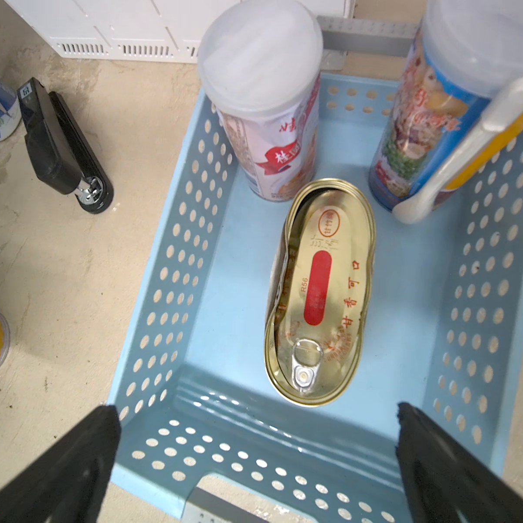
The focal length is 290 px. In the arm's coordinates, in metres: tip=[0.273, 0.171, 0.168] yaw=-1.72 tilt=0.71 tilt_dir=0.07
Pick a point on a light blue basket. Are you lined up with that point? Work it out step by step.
Light blue basket: at (207, 420)
Going straight down, the gripper lands at: (287, 376)
Gap right in the picture ≈ -0.070 m
Gap up in the picture ≈ -0.039 m
Picture right, in the arm's axes = (cos(yaw), sin(yaw)) = (cos(-1.72), sin(-1.72)) = (-0.149, -0.989)
Picture up, in the arm's axes = (-sin(yaw), cos(yaw)) = (0.989, -0.149)
Move = gap right × picture right + gap up × picture up = -0.070 × (-0.149, -0.989) + (-0.039) × (0.989, -0.149) = (-0.028, 0.075) m
New position = tip + move = (0.273, 0.171) + (-0.028, 0.075) = (0.245, 0.246) m
Length of the move = √((-0.028)² + 0.075²) = 0.080 m
Lined up (within 0.02 m)? 0.080 ≥ 0.02, so no
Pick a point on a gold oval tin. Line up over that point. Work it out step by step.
Gold oval tin: at (326, 249)
Going straight down, the gripper lands at: (287, 376)
Gap right in the picture ≈ 0.031 m
Gap up in the picture ≈ 0.084 m
Picture right, in the arm's axes = (cos(yaw), sin(yaw)) = (cos(-1.72), sin(-1.72)) = (-0.149, -0.989)
Picture up, in the arm's axes = (-sin(yaw), cos(yaw)) = (0.989, -0.149)
Move = gap right × picture right + gap up × picture up = 0.031 × (-0.149, -0.989) + 0.084 × (0.989, -0.149) = (0.078, -0.043) m
New position = tip + move = (0.273, 0.171) + (0.078, -0.043) = (0.351, 0.128) m
Length of the move = √(0.078² + (-0.043)²) = 0.089 m
Lined up before the move (within 0.02 m)? 0.089 ≥ 0.02, so no
